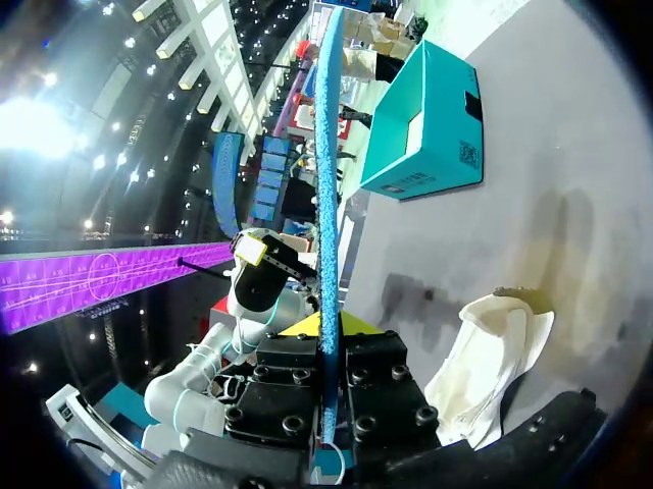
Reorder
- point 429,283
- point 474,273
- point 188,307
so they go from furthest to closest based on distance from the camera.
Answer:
point 188,307, point 429,283, point 474,273

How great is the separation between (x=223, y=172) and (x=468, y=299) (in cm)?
832.1

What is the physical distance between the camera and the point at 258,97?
7144mm

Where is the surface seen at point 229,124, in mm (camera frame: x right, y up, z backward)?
(-3907, 4202, -6854)

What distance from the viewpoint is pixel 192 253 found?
696.9cm

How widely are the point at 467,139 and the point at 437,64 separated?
16.7 centimetres

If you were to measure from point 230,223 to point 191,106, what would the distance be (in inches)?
183.62

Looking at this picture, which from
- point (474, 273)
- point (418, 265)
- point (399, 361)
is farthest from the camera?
point (418, 265)

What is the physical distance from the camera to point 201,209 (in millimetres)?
7310

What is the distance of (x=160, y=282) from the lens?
5731mm

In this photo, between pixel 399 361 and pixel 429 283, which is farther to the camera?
pixel 429 283

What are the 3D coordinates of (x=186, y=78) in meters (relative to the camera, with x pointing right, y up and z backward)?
(-4.155, 4.464, -3.910)

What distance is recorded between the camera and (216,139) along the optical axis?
6.626 metres

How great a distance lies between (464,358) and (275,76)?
9.953 meters

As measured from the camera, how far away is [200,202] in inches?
280.67

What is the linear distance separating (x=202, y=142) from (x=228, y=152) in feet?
3.556

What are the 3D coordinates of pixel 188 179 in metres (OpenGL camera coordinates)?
(-4.888, 1.875, -6.073)

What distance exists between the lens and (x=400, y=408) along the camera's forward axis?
1.94 inches

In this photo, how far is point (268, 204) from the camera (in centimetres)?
766.9

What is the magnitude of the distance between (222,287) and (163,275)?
234.6cm

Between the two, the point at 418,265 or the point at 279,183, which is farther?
the point at 279,183

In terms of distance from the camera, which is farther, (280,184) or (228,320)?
(280,184)

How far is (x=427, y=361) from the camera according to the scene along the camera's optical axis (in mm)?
333
